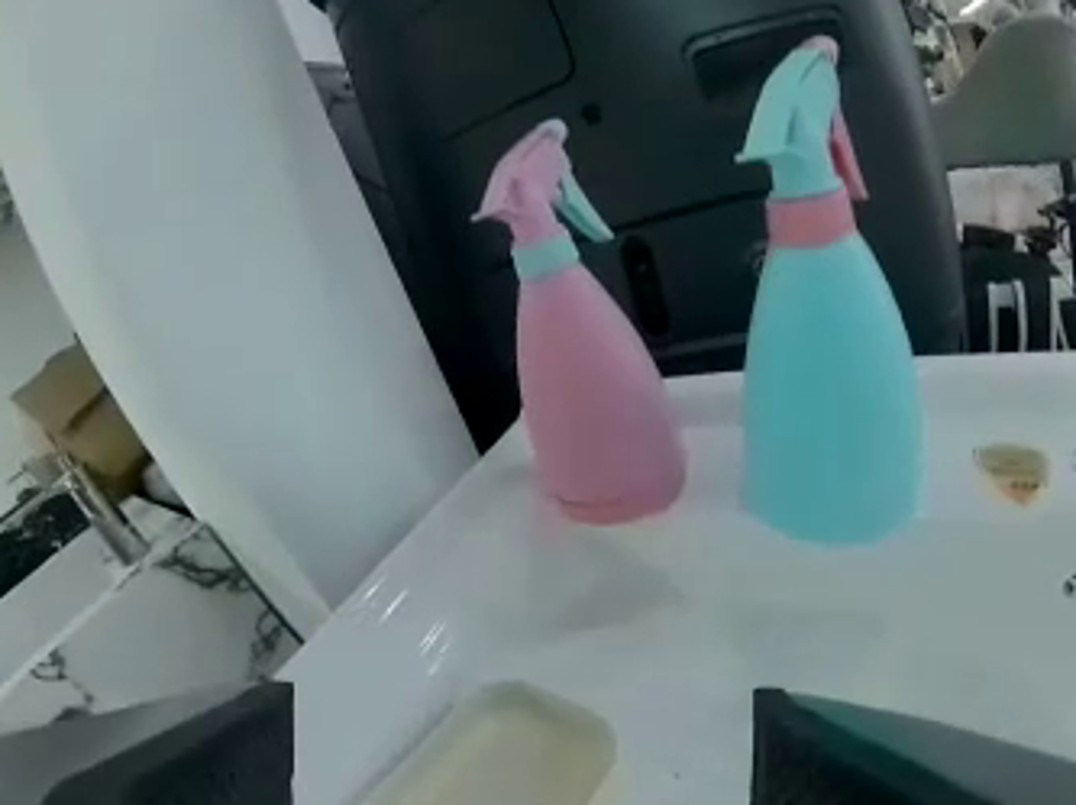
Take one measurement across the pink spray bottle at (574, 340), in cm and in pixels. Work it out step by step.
True span ~ 19.7 cm
Endpoints: (513, 145), (630, 518)
Apparent span = sqrt((630 - 513)**2 + (518 - 145)**2) = 391 px
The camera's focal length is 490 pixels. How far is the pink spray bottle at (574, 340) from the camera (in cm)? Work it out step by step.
Depth = focal length * true span / apparent span = 490 * 19.7 / 391 = 24.7 cm
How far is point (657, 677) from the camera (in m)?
0.182
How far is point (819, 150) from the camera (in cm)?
13.4
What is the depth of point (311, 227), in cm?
38.8
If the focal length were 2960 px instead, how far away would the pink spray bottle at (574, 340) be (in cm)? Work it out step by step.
Depth = focal length * true span / apparent span = 2960 * 19.7 / 391 = 149.1 cm
